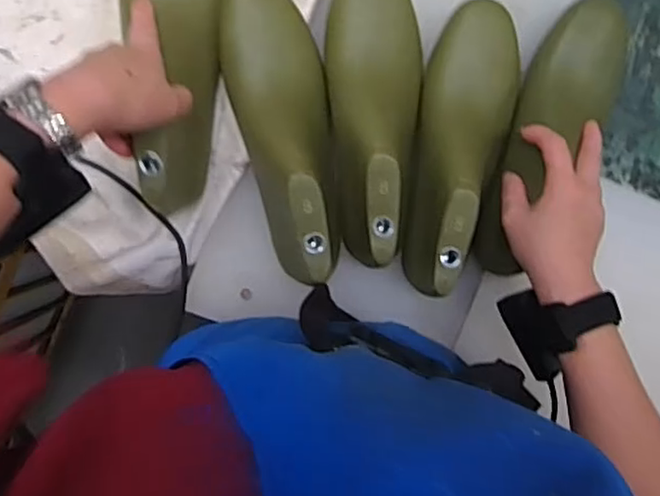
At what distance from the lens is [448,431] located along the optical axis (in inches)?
11.37

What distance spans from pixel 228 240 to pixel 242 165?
6.7cm

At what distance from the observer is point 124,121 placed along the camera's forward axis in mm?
419

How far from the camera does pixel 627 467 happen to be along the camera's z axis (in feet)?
1.393

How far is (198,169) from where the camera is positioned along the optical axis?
21.94 inches

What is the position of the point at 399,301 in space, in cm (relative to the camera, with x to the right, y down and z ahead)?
(6.3, 4.8, 60.0)

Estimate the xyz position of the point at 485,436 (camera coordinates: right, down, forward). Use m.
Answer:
(0.068, 0.082, 0.290)

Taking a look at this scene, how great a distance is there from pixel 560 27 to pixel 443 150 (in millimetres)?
167

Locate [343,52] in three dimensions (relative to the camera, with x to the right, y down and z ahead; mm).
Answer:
(11, -159, 531)

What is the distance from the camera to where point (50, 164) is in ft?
1.290

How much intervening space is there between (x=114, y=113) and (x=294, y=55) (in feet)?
0.596

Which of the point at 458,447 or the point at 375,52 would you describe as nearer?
the point at 458,447

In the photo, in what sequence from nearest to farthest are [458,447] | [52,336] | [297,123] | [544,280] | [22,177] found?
[458,447]
[22,177]
[544,280]
[297,123]
[52,336]

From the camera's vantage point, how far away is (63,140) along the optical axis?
39.0cm

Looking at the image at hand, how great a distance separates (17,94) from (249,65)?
7.74 inches

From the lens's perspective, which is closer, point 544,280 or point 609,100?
point 544,280

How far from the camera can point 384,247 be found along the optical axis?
0.510m

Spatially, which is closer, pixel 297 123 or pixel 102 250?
pixel 297 123

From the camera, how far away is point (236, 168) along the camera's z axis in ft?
1.864

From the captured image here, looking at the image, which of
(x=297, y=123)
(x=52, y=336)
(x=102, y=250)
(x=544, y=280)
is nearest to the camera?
(x=544, y=280)

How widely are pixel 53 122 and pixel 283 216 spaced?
0.191 meters

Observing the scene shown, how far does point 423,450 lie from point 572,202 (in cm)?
27.6

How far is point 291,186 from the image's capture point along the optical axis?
0.487 m
